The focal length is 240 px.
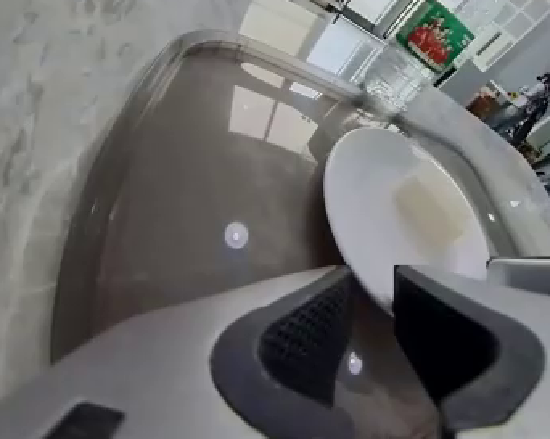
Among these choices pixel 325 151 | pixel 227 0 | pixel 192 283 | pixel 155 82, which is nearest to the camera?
pixel 192 283

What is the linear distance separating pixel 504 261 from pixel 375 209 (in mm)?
103

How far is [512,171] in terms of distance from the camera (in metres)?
0.355

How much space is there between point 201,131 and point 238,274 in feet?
0.243

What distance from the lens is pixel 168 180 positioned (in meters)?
0.114

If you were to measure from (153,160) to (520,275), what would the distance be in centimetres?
22.6

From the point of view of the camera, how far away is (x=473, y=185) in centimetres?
22.7

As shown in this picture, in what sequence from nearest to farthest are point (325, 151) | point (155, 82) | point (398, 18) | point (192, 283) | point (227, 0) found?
point (192, 283) → point (155, 82) → point (325, 151) → point (227, 0) → point (398, 18)

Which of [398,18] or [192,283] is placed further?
[398,18]

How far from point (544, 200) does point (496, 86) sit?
367.3 centimetres

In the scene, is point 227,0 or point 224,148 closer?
point 224,148

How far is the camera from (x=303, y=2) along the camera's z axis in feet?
6.735

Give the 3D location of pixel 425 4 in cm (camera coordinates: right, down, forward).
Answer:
(11.9, -18.9, 12.8)

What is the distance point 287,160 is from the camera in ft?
0.469

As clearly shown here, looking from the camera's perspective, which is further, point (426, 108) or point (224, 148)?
point (426, 108)

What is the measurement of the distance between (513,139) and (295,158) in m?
4.731

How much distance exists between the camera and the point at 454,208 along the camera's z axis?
0.509ft

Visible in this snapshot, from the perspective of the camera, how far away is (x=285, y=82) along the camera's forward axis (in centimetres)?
17.1

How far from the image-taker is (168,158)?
11.8cm

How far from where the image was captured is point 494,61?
4.647 feet

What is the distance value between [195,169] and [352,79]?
0.189 m

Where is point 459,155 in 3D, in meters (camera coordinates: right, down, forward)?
(0.238, -0.075, 0.249)

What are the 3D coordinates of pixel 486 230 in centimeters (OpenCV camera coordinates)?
(21.5, 2.7, 19.7)
